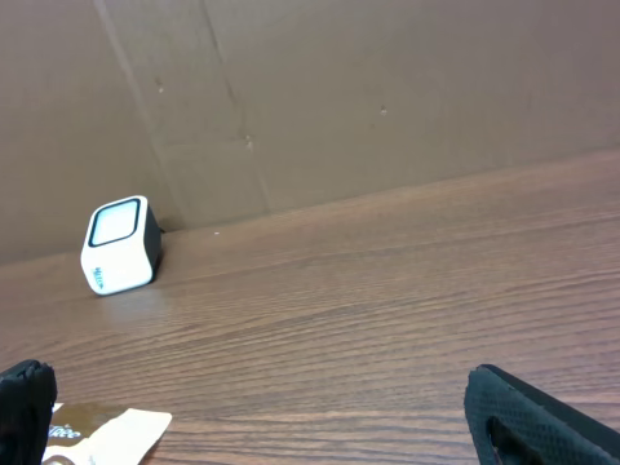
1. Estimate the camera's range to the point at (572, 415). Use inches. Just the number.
2.9
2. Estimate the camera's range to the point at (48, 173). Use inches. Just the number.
26.3
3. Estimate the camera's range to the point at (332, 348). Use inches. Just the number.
14.4
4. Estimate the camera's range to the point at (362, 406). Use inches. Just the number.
12.1
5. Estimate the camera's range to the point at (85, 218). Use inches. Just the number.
27.8
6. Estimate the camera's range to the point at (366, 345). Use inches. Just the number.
14.2
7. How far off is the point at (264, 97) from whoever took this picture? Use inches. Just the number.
22.8
